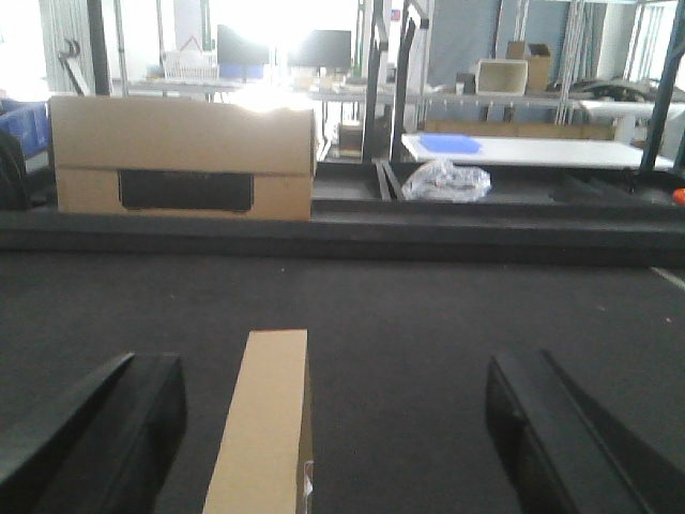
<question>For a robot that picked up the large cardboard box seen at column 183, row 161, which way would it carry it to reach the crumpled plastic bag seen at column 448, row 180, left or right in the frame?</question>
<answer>right</answer>
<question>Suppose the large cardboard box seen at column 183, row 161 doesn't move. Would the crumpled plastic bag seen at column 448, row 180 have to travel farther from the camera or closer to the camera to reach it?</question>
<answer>closer</answer>
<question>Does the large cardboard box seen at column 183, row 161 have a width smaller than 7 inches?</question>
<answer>nope</answer>
